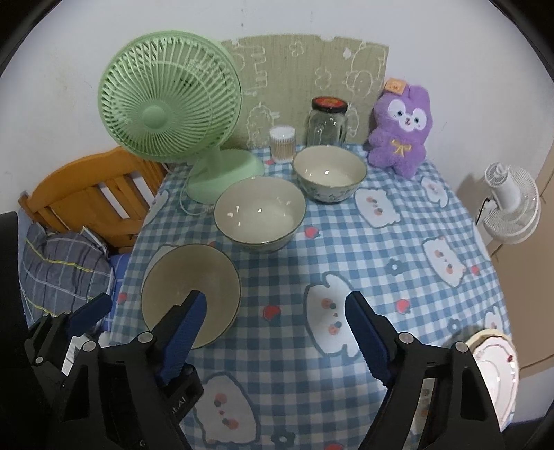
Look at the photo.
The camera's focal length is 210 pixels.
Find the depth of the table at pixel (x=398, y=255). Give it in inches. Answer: 11.6 in
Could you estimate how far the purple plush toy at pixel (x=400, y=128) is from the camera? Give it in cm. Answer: 34.0 cm
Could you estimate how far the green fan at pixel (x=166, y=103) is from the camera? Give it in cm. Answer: 19.0 cm
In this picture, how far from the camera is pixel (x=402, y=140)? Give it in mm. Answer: 351 mm
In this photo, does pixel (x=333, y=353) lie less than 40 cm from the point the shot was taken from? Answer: Yes
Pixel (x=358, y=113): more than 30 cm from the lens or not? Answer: Yes
